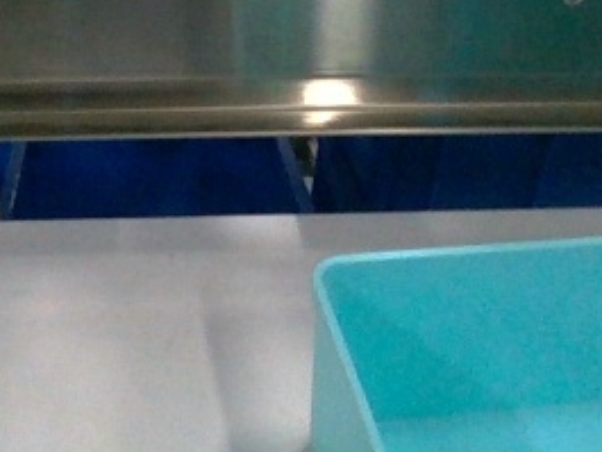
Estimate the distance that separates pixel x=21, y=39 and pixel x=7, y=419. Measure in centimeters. 18 centimetres
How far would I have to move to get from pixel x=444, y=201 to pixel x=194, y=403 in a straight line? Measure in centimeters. 47 centimetres
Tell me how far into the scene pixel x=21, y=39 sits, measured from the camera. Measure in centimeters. 43 centimetres
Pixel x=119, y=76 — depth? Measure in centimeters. 45 centimetres
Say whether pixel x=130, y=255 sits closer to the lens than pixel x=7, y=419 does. no
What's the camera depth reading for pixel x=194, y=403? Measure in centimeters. 43 centimetres
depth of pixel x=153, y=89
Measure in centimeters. 46 centimetres
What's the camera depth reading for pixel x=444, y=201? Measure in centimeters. 86 centimetres
